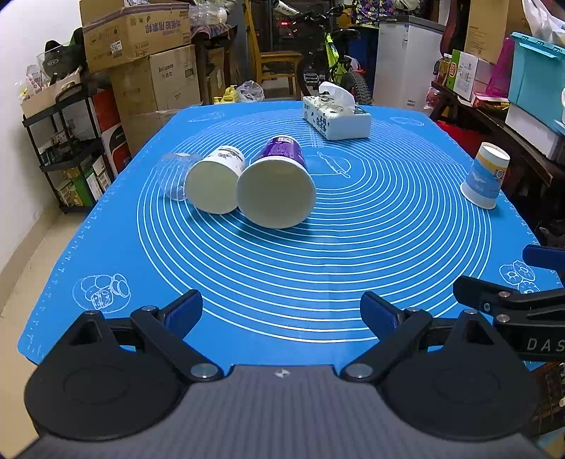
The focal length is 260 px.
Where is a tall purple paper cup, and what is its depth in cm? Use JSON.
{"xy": [275, 191], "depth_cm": 25.9}
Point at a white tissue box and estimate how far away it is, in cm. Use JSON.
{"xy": [334, 121], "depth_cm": 42.5}
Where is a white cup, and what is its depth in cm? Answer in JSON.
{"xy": [210, 182], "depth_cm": 27.9}
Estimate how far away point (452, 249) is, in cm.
25.8
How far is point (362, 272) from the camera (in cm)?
24.2
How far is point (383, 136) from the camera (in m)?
0.477
